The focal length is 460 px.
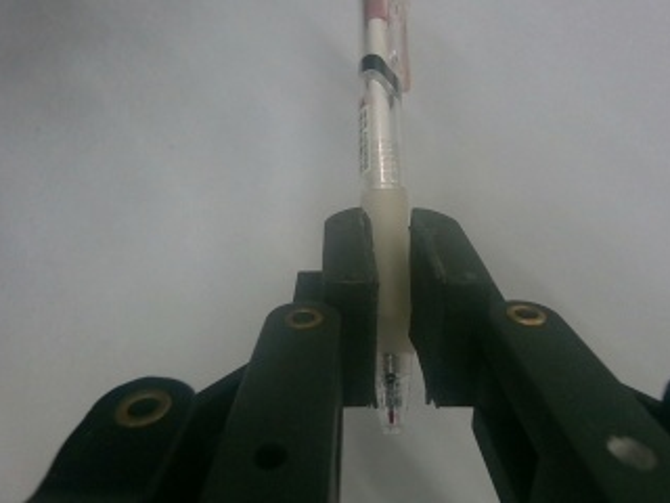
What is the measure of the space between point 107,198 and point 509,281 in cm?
13.7

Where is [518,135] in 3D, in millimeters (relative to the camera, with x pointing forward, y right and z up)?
(163, 67, 42)

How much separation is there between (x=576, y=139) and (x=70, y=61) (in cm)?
20.0

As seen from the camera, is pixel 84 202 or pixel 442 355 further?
pixel 84 202

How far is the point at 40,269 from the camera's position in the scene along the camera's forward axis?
149 millimetres

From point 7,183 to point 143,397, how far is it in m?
0.141

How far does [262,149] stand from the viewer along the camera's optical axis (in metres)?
0.165

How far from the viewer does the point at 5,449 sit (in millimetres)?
126

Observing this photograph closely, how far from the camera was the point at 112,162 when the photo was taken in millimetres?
165

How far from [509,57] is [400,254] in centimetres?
13.0

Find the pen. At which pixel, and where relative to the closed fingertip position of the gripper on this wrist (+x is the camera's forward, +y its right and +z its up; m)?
(380,158), offset (-0.014, -0.004, 0.026)

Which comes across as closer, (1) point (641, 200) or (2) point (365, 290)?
(2) point (365, 290)

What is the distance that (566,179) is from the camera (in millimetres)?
154

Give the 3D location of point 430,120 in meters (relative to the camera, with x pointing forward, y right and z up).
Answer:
(0.167, 0.035, 0.048)

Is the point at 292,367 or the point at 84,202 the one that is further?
the point at 84,202

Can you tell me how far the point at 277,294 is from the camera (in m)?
0.141

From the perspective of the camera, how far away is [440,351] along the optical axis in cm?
7.8

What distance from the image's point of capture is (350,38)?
7.35 inches
